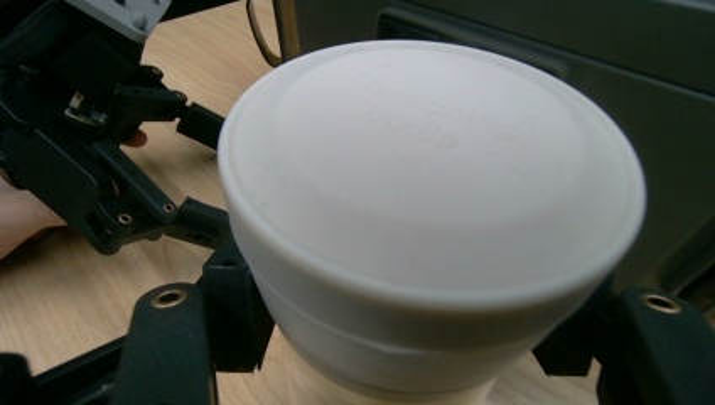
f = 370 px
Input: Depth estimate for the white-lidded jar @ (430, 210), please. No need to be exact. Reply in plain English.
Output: 5 centimeters.
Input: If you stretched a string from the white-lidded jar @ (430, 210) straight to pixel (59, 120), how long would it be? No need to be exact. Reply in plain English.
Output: roughly 14 centimeters
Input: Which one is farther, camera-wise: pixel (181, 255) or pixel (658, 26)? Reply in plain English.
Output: That's pixel (181, 255).
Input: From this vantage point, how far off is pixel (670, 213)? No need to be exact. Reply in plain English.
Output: That's 11 centimeters.
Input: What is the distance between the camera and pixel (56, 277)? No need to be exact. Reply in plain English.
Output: Close to 16 centimeters.
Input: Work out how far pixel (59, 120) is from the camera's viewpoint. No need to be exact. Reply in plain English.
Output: The depth is 13 centimeters.
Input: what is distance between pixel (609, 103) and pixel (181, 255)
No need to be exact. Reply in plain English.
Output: roughly 18 centimeters
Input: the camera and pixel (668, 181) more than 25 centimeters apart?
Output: Nope.
